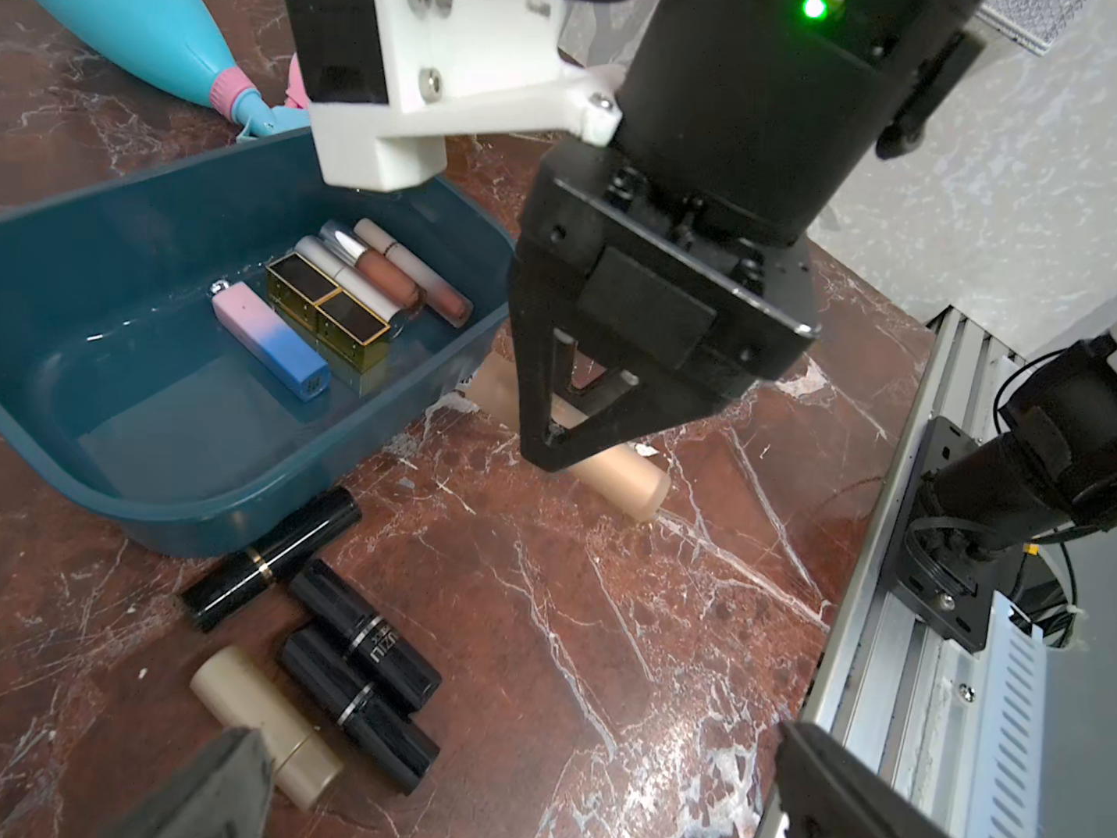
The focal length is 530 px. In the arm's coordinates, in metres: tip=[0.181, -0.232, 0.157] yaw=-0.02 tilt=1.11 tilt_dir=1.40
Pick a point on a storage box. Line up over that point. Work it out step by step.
Storage box: at (39, 256)
Where the gripper would land: (411, 809)
Gap right in the picture ≈ -0.194 m
Gap up in the picture ≈ 0.189 m
Picture right, in the arm's axes = (cos(yaw), sin(yaw)) = (cos(-0.02), sin(-0.02)) = (1.000, -0.020)
Picture up, in the arm's axes = (-sin(yaw), cos(yaw)) = (0.020, 1.000)
Move = gap right * picture right + gap up * picture up = -0.194 * (1.000, -0.020) + 0.189 * (0.020, 1.000) = (-0.190, 0.193) m
Goal = tip + move = (0.181, -0.232) + (-0.190, 0.193) = (-0.009, -0.039) m
Distance to move = sqrt((-0.190)^2 + 0.193^2) = 0.271 m
Already lined up (within 0.02 m)? 0.271 >= 0.02, so no
